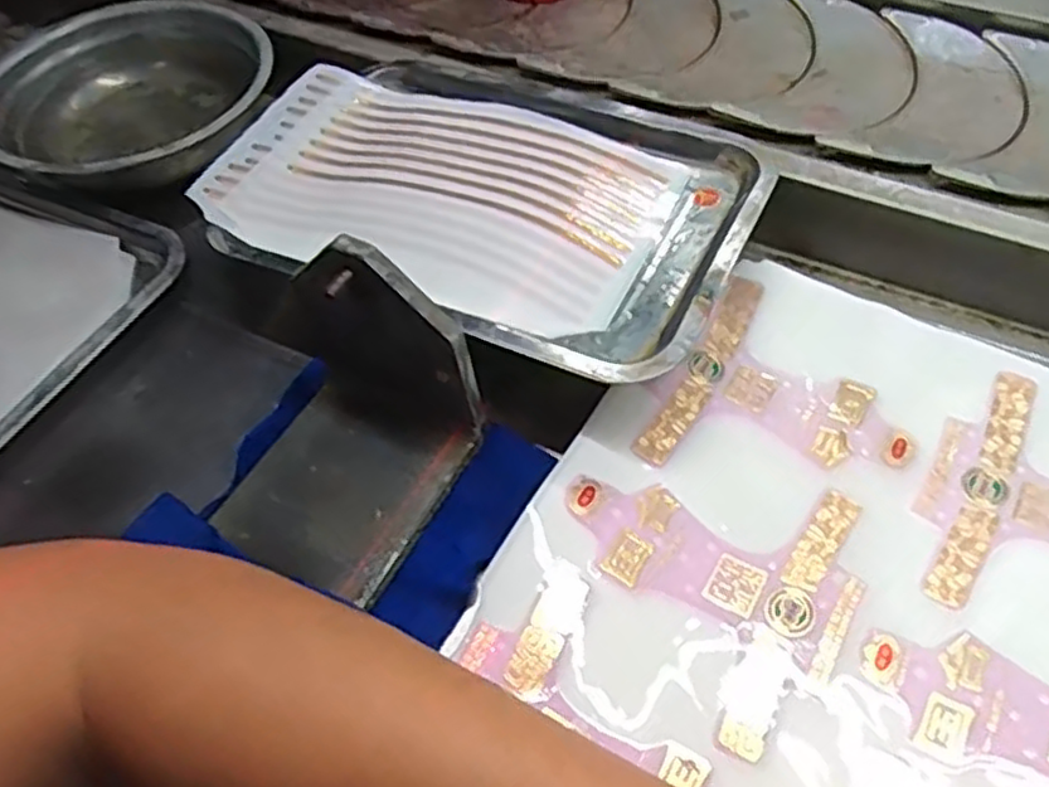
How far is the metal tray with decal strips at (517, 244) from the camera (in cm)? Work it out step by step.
Edge pixels: (250, 126), (725, 285)
True size ≈ 30.1 cm
Size in the image = √((725 - 250)² + (285 - 126)²) = 501 px
Focal length ≈ 830 px
Depth = focal length × true size / size in the image = 830 × 30.1 / 501 = 49.9 cm
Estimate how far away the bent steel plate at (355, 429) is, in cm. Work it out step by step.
Edge pixels: (423, 292), (267, 565)
True size ≈ 15.0 cm
Size in the image = √((423 - 267)² + (565 - 292)²) = 314 px
Depth = focal length × true size / size in the image = 830 × 15.0 / 314 = 39.6 cm
